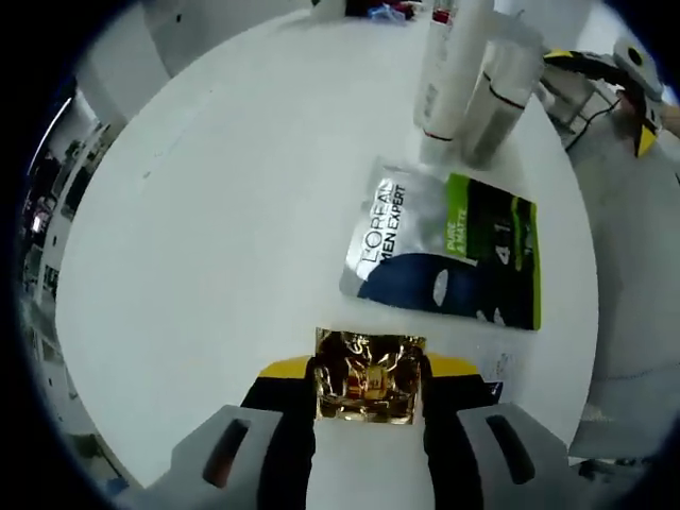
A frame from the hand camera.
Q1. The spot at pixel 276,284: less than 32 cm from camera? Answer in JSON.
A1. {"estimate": true}

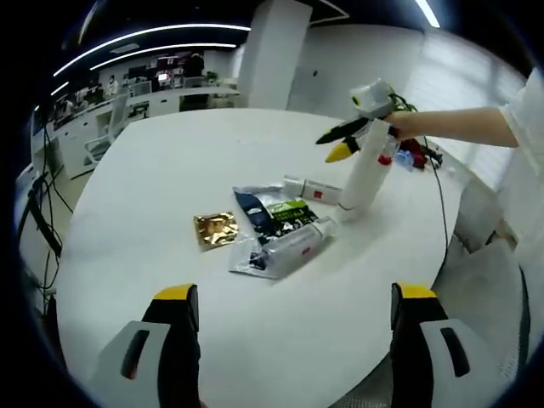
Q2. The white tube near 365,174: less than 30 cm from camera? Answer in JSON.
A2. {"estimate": true}

